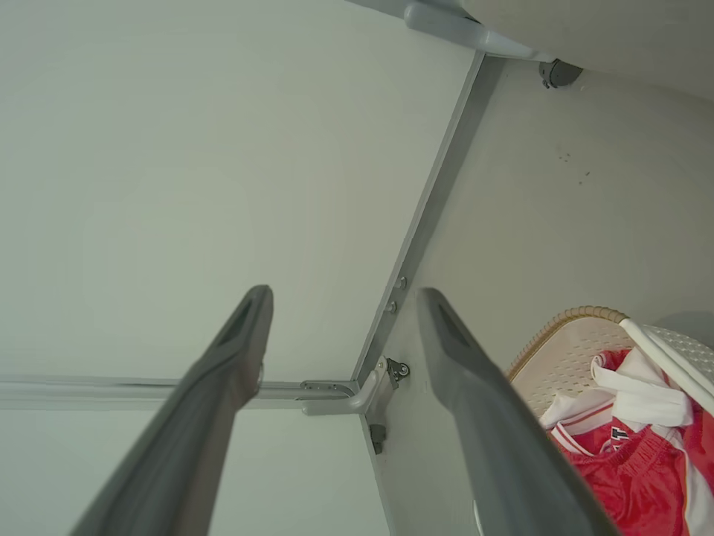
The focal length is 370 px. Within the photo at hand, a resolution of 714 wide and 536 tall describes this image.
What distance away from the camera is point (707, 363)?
31.6cm

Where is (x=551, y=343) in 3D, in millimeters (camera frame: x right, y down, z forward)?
(210, 82, 410)

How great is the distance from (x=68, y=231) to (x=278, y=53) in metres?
0.542

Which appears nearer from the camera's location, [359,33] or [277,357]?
[359,33]

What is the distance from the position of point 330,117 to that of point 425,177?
249 millimetres

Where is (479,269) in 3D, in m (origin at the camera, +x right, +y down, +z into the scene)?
(0.241, 0.004, 0.745)

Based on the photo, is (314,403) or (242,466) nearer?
(242,466)

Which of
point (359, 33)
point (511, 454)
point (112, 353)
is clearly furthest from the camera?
point (112, 353)

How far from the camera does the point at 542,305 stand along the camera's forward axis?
59.7cm

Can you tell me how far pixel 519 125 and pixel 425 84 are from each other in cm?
19.0

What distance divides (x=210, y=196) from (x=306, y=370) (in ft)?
1.931

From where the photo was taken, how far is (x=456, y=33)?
654 millimetres

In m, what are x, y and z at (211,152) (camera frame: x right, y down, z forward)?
(-0.280, -0.221, 0.681)

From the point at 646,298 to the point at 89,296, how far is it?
3.303 ft

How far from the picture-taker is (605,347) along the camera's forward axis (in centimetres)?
41.8

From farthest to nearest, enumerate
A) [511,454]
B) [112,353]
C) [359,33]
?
[112,353], [359,33], [511,454]

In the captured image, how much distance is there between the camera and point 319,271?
0.890 metres

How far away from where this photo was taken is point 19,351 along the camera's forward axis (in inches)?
31.93

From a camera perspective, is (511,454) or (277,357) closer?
(511,454)

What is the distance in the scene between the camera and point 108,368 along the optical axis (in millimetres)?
903

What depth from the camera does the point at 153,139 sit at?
64.2 centimetres

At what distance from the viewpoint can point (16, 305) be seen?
74.5 centimetres

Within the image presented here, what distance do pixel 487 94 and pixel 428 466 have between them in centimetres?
82.4
